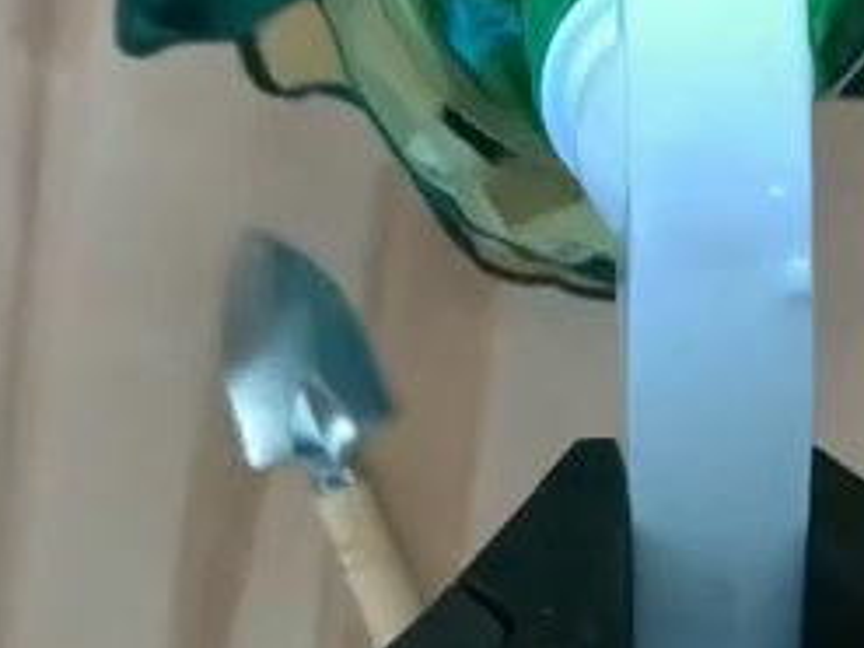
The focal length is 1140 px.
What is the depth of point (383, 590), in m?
0.358
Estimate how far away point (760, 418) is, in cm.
9.1
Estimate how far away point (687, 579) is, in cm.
9.0
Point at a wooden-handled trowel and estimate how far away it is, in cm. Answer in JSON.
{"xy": [316, 418], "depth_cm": 35.1}
